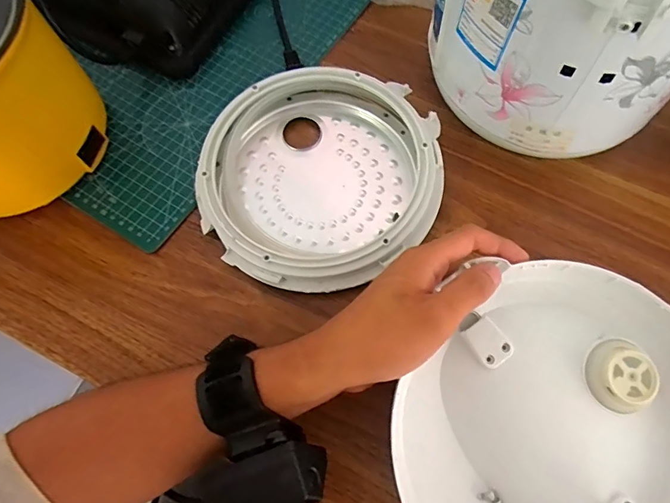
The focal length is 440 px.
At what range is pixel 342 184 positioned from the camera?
373 millimetres

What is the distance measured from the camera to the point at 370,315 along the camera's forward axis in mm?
242

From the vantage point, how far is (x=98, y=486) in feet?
0.85

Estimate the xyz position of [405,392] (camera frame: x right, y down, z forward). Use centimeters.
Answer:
(4.5, 8.8, 27.1)

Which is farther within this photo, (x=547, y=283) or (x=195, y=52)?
(x=195, y=52)

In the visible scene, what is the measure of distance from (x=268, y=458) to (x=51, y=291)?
0.23m

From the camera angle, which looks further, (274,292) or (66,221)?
(66,221)

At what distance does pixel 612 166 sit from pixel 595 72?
0.14m

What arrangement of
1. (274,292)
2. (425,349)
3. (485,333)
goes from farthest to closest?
(274,292)
(485,333)
(425,349)

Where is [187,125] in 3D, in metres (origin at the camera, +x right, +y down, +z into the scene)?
(-0.131, -0.113, 0.404)

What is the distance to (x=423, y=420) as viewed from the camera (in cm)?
27.4

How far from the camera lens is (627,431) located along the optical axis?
0.849 ft

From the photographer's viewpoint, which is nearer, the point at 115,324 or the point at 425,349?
the point at 425,349

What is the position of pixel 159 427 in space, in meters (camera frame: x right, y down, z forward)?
(-0.098, 0.099, 0.254)

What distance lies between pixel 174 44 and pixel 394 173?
9.14 inches

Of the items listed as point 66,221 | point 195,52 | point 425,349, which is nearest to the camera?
point 425,349

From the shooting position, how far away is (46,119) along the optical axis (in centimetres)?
35.6

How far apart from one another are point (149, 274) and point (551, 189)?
0.34 meters

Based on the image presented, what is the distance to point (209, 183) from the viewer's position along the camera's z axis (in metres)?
0.35

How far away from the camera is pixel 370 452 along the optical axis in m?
0.30

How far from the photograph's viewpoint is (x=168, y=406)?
0.847 ft

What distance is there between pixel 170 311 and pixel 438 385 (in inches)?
8.11

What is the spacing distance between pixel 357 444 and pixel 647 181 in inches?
12.98
